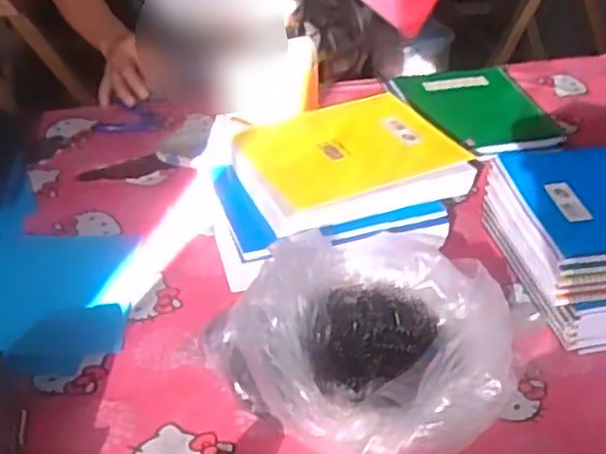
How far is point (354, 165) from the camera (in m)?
0.901
